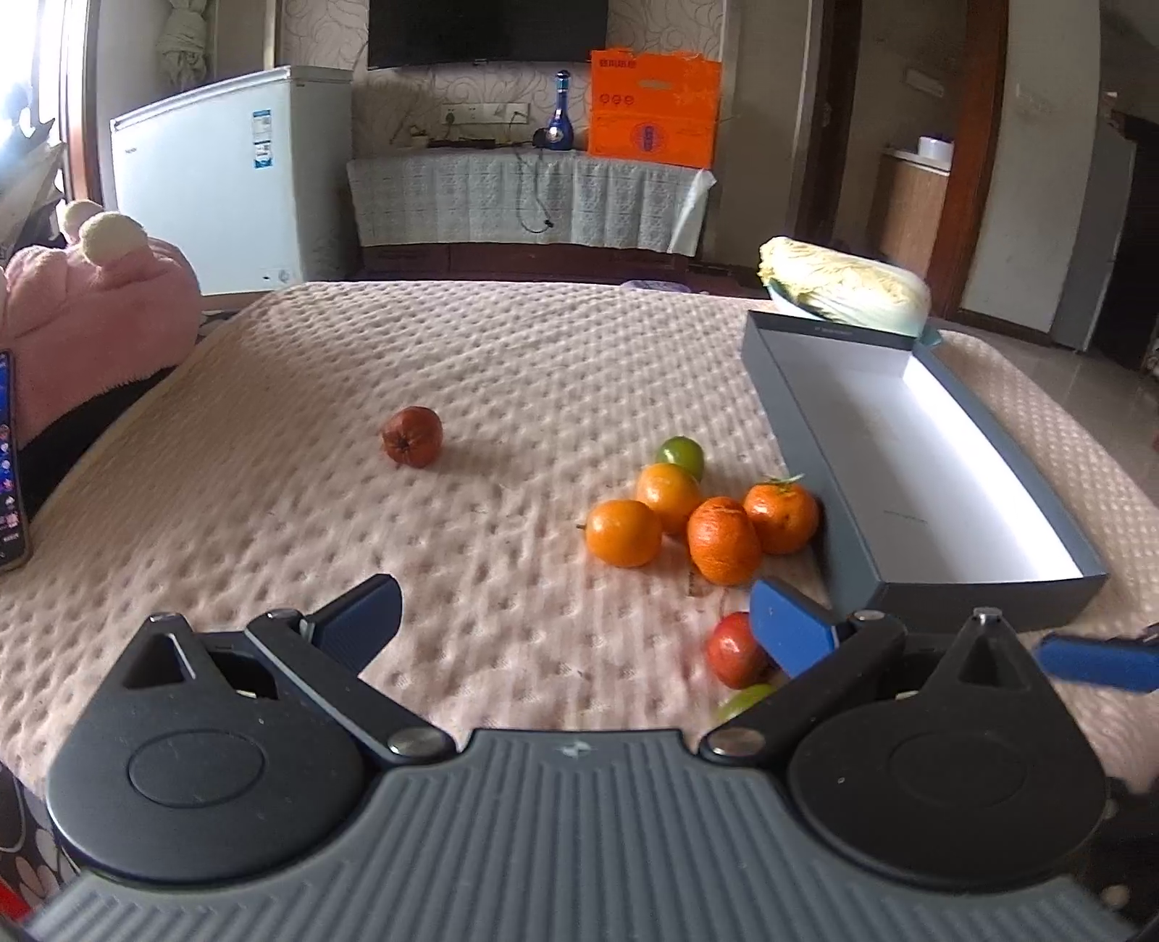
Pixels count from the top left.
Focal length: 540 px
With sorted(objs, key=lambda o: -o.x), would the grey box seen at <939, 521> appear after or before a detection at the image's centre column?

Before.

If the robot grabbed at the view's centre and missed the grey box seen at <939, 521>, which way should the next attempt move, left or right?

Right.

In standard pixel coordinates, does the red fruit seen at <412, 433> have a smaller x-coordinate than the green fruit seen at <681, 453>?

Yes.

